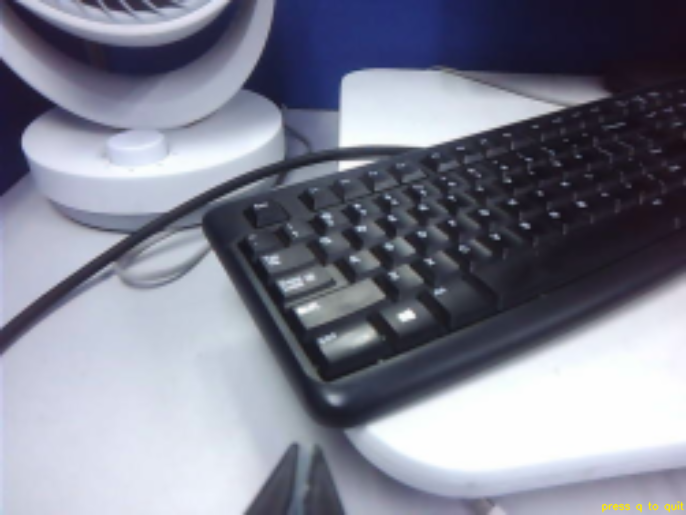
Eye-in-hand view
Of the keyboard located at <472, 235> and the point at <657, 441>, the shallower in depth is the point at <657, 441>.
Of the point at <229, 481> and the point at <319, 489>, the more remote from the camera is the point at <229, 481>.
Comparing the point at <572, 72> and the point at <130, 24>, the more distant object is the point at <572, 72>.
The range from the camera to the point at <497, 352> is 19 centimetres.
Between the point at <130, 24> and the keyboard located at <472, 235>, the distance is 25 centimetres.
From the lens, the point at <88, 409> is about 23 centimetres away.
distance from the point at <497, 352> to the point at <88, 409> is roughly 19 centimetres
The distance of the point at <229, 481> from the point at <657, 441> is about 17 centimetres.
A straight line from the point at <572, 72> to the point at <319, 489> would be 59 centimetres long.
